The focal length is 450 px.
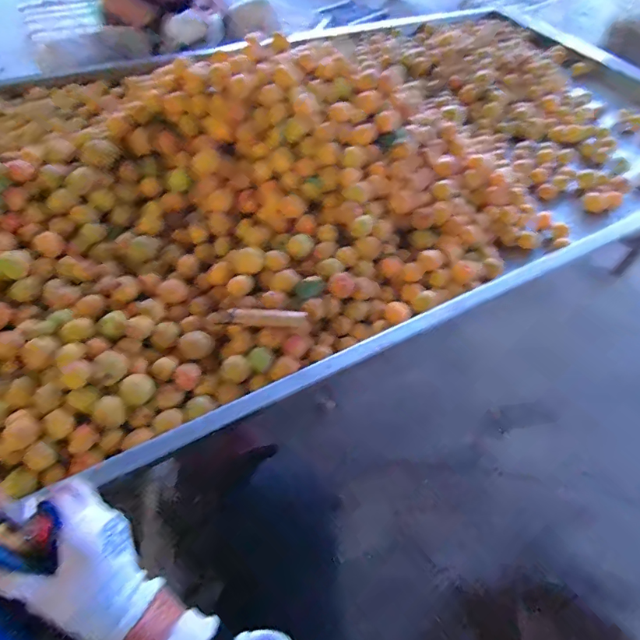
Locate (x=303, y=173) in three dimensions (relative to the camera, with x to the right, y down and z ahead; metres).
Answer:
(-0.029, -0.253, 0.772)

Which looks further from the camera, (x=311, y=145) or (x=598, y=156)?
(x=598, y=156)

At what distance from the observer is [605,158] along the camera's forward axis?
1.090m

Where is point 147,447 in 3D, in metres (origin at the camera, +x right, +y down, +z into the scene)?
(-0.210, 0.155, 0.545)

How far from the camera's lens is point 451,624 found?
0.856m

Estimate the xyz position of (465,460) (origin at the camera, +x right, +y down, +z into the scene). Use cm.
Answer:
(34.1, 33.0, 105.3)

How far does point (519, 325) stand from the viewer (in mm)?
1306

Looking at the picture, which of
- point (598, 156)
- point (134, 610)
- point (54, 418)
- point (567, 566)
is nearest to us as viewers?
point (134, 610)

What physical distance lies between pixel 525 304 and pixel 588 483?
0.518 meters

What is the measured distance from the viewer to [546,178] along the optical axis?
3.286 feet

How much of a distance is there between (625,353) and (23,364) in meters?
1.460

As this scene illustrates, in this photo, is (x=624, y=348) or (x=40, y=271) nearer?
(x=40, y=271)

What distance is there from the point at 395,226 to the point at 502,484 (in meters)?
0.647

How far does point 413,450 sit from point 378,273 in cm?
51.6

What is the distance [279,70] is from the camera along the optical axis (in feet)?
2.538

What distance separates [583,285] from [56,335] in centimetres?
142.0

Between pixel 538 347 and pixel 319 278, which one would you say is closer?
pixel 319 278

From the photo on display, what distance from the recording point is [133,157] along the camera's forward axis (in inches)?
30.45

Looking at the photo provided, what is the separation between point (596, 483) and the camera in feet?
3.468

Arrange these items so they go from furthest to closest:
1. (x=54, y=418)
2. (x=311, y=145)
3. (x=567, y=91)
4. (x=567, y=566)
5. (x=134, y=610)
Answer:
(x=567, y=91) > (x=567, y=566) > (x=311, y=145) > (x=54, y=418) > (x=134, y=610)

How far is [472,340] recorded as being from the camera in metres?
1.291

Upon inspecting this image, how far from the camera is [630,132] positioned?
1.230m

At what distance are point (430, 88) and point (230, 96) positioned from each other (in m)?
0.668
